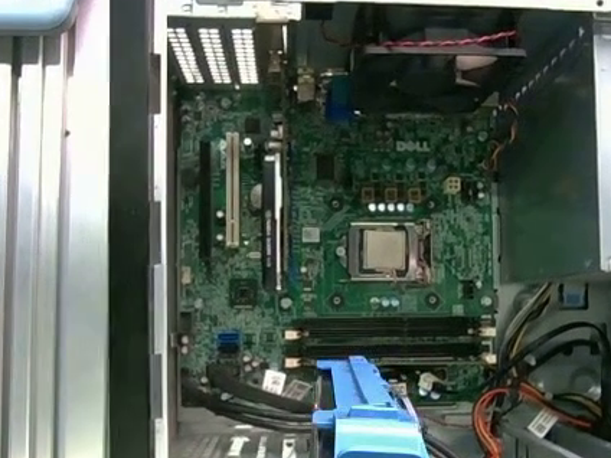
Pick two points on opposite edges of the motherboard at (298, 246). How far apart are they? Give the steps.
Physical span ≈ 24.6 cm
Edges: (180, 242), (495, 253)
Span in the image = √((495 - 180)² + (253 - 242)²) = 315 px
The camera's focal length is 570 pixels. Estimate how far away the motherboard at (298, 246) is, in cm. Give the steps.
Depth = focal length × physical span / span in the image = 570 × 24.6 / 315 = 44.5 cm
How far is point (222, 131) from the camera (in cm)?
43.7
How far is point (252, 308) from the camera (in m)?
0.43
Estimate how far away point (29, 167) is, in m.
0.45
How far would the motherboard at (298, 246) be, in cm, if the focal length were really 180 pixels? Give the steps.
Depth = focal length × physical span / span in the image = 180 × 24.6 / 315 = 14.1 cm
